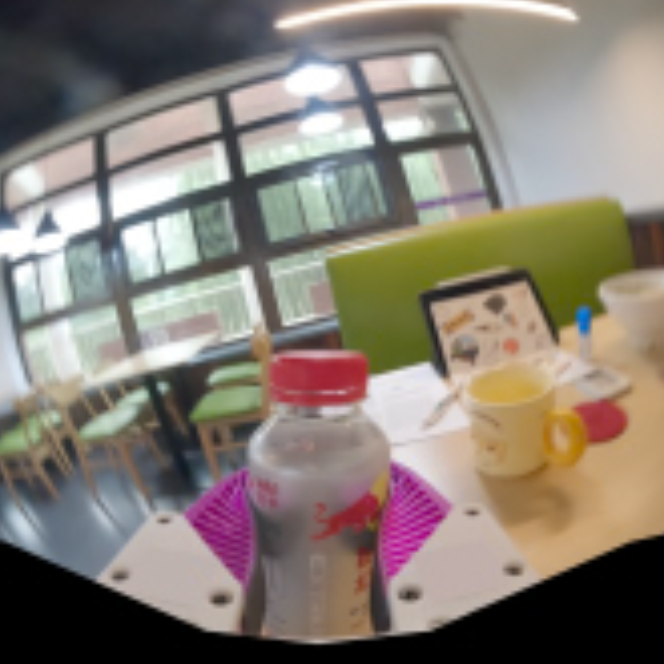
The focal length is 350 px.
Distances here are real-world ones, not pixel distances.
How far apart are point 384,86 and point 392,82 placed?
4.00 inches

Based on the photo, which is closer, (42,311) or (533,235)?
(533,235)

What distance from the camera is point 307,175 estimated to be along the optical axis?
9.329ft

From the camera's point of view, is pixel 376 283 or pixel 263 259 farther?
pixel 263 259

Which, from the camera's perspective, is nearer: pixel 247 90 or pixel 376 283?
pixel 376 283

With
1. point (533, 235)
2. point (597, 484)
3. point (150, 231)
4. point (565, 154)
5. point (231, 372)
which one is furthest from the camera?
point (150, 231)

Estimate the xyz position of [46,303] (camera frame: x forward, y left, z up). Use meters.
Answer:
(2.586, 2.803, 0.260)

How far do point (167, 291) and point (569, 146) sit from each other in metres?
3.319

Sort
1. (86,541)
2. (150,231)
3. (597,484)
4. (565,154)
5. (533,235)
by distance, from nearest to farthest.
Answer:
(597,484)
(533,235)
(86,541)
(565,154)
(150,231)

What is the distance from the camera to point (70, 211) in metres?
2.516

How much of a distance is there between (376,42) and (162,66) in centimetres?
197.0

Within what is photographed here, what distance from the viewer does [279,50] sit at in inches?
94.80

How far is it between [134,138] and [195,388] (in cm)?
242.0

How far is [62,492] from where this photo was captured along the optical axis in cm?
176.9

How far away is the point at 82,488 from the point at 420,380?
8.339 ft

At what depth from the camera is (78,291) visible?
2.651 meters

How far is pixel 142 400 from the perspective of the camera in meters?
2.134

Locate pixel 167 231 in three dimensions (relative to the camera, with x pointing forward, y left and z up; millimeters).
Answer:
(2792, 1462, 891)

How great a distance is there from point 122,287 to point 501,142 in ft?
11.885

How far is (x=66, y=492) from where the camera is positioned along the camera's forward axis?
177.9cm

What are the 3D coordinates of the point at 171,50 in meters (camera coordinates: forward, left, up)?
(1.929, 1.308, 2.324)

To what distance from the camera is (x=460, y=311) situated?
0.634m

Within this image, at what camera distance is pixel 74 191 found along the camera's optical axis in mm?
2477
